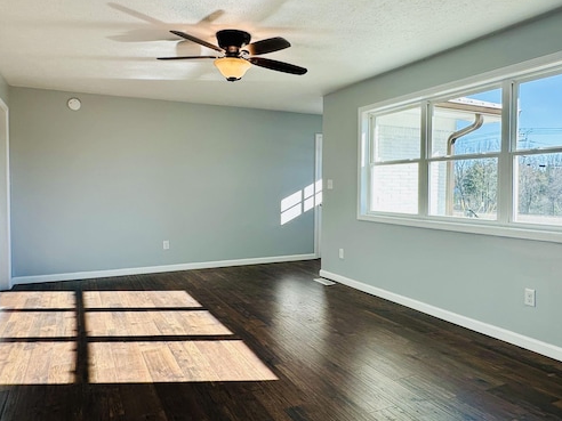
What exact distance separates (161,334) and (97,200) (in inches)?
109

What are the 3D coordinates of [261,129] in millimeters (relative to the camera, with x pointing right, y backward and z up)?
(-297, -6365, 1237)

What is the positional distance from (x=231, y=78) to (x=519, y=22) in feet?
7.15

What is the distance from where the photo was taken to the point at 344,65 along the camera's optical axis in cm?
407

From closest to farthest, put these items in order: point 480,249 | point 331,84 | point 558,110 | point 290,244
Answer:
point 558,110, point 480,249, point 331,84, point 290,244

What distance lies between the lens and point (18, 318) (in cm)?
386

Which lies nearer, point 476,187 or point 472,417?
point 472,417

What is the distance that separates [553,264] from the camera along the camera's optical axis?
2808 mm

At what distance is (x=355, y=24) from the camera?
3.05m

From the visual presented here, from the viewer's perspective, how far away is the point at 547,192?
2921 millimetres

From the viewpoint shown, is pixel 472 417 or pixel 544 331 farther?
pixel 544 331

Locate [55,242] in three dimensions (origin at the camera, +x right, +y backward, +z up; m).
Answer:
(-2.78, -5.32, -0.39)

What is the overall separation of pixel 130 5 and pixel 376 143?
289cm

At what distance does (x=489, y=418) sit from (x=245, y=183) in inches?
186

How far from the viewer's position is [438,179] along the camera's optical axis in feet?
12.8

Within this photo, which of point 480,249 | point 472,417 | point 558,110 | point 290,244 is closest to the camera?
point 472,417

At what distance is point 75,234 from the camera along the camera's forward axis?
5.41 meters

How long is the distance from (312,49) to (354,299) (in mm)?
2525

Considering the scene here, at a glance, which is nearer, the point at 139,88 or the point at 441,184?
the point at 441,184

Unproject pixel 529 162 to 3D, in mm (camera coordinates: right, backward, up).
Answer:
(1862, -3035, 360)

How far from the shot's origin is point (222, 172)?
6155 mm

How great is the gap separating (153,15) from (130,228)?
336 cm

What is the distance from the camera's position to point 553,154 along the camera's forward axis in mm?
2874
